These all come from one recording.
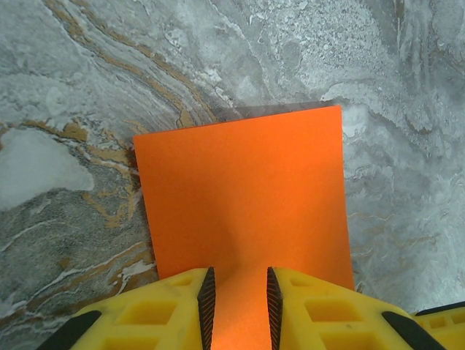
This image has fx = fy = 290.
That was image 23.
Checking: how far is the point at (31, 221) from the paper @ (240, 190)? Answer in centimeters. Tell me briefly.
Roughly 6.1 centimeters in a straight line.

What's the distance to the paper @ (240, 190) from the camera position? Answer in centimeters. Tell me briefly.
It's 10.1 centimeters away.

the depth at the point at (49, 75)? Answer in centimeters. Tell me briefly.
It's 6.9 centimeters away.

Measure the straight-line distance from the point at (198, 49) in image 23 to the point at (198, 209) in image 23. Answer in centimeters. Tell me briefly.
5.1 centimeters

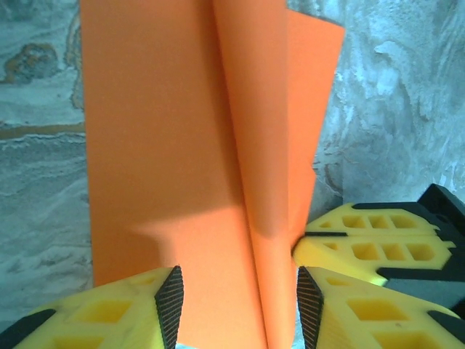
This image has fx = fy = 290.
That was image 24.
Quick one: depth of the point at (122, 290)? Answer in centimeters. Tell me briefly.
7.3 centimeters.

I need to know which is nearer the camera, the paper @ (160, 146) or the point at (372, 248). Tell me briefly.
The paper @ (160, 146) is the nearer one.

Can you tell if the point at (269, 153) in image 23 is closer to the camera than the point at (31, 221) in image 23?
no

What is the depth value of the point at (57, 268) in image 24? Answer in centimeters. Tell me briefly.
Approximately 7.4 centimeters.

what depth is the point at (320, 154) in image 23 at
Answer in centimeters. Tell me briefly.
Close to 12.2 centimeters.

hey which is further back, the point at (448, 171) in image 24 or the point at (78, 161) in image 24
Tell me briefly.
My answer is the point at (448, 171) in image 24.

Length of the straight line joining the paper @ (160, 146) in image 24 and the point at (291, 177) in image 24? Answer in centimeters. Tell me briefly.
Roughly 6.2 centimeters in a straight line.

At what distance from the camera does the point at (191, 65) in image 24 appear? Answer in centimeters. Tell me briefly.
I'd estimate 7.8 centimeters.

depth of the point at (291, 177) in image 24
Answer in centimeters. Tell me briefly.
12.3 centimeters from the camera.

